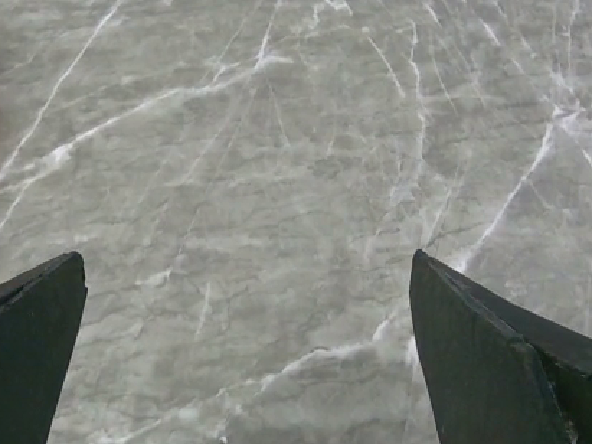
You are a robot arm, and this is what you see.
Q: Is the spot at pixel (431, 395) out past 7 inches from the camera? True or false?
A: False
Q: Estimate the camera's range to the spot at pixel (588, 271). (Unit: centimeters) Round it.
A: 27 centimeters
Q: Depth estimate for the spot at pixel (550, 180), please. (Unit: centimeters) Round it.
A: 30 centimeters
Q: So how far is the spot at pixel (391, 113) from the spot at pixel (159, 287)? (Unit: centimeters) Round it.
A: 16 centimeters
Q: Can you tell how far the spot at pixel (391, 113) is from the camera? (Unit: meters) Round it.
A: 0.32 meters
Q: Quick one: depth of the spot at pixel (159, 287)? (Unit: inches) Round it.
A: 11 inches
